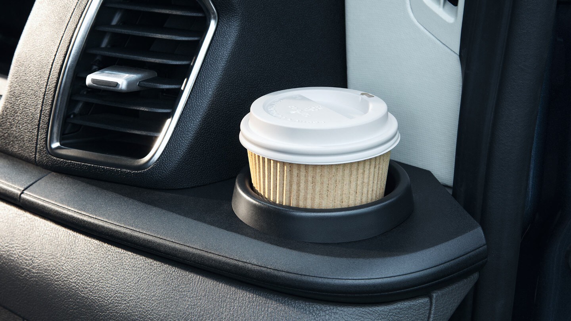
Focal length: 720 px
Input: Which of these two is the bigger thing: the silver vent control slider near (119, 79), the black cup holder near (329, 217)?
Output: the black cup holder
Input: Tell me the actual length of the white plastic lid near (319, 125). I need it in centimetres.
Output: 8.7 centimeters
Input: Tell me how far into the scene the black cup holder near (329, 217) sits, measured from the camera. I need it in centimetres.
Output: 39.3 centimeters
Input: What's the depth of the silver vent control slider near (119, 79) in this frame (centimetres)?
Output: 45.0 centimeters
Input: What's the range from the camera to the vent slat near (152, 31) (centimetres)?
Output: 45.8 centimeters
